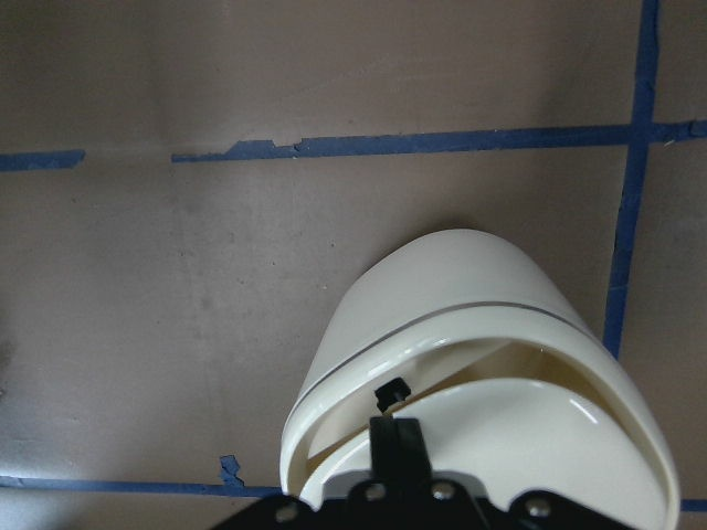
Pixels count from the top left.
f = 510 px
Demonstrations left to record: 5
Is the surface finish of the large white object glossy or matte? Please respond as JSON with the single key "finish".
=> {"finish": "glossy"}
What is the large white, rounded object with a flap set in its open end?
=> A trash can
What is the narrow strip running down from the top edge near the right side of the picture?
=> Blue tape
Quick one: depth of the surface at (80, 218) (centimeters)? Round it. Leave out the unit.
=> 31
Distance of the surface at (305, 236) from the lens (centimeters)? Round it. Leave out the unit.
=> 30
What's the depth to the lid seen at (508, 426) (centimeters)? Round it. Leave out the unit.
=> 17
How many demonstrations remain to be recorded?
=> There are 5 demonstrations left to record.
